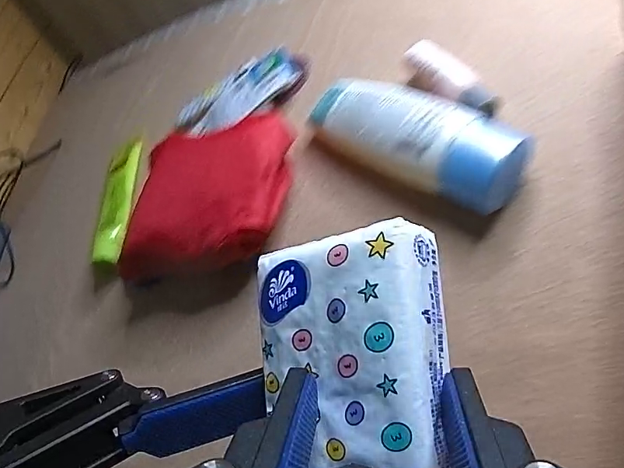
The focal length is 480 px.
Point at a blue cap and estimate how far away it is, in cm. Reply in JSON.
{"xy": [487, 164], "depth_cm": 21.2}
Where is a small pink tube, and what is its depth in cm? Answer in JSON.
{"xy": [441, 69], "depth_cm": 26.2}
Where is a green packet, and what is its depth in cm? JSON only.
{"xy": [117, 201], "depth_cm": 37.3}
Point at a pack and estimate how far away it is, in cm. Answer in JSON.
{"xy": [367, 318], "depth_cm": 11.5}
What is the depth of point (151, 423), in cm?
12.4
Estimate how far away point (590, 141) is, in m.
0.225
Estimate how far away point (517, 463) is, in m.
0.078
